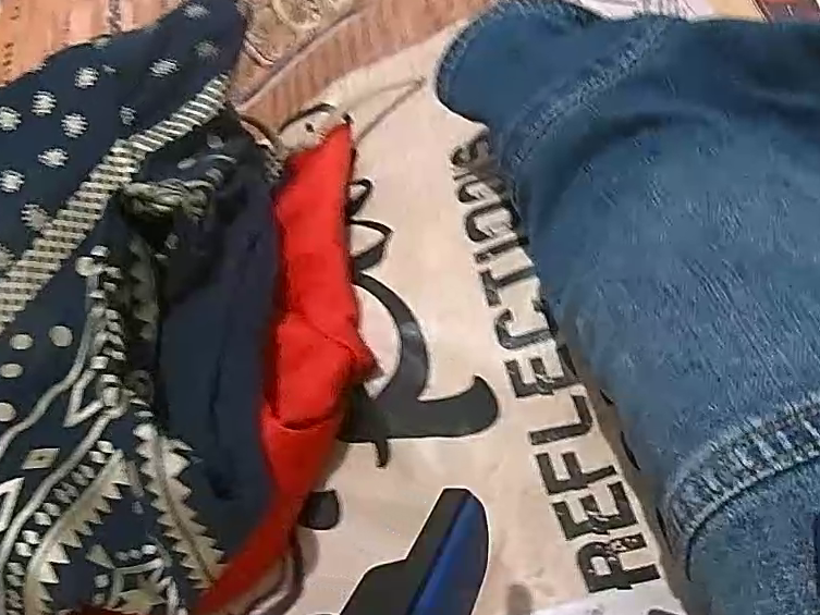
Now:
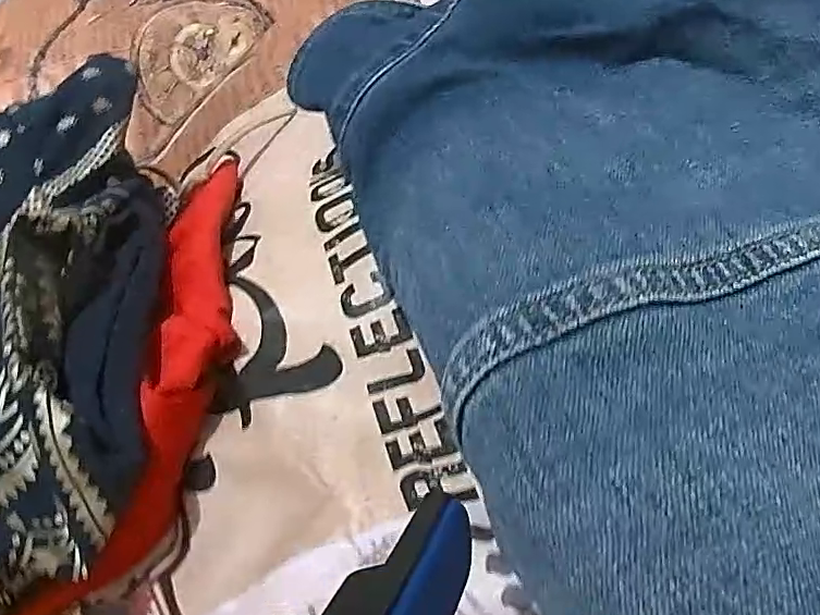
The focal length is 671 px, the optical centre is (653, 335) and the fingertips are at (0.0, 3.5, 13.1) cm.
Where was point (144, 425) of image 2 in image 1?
[267, 460]
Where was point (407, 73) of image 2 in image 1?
[603, 104]
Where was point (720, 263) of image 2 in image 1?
out of view
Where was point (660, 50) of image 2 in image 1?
out of view
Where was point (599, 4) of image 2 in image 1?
[811, 72]
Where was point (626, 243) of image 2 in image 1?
out of view
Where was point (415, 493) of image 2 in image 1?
[592, 569]
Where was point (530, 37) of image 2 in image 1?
[746, 94]
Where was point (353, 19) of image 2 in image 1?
[521, 18]
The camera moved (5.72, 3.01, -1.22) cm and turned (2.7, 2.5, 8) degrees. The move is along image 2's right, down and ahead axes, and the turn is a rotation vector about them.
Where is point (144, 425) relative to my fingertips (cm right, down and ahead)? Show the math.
In image 1: (267, 460)
Lens distortion: large, but it mostly cancels out here
Corrected for the turn = (267, 460) rotated by (-2.7, -2.5, -8) degrees = (247, 554)
Disparity in y = 554 - 425 = 129 px
Pixels from centre = 554 - 335 = 219 px
Depth = (focal length * move down - pixels from centre * move ahead) / disparity = (671 * 3.01 - 219 * (-1.22)) / 129 = (2019.71 - (-267.18)) / 129 = 2286.89 / 129 = 17.7 cm
Right of the camera ~ -17.2 cm
Down from the camera ~ 3.0 cm
From the fingertips = (right, down, depth) - fingertips = (-17.2, 3.0, 17.7) - (0.0, 3.5, 13.1) = (-17.2, -0.5, 4.6) cm
Between the fingers? no
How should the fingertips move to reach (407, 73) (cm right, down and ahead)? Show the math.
In image 1: (603, 104)
Lens distortion: too large to triangulate
Depth ~ 21.3 cm
Right of the camera ~ -8.7 cm
Down from the camera ~ -9.3 cm
From the fingertips = (right, down, depth) - fingertips = (-8.7, -9.3, 21.3) - (0.0, 3.5, 13.1) = (-8.7, -12.8, 8.2) cm
Between the fingers? no
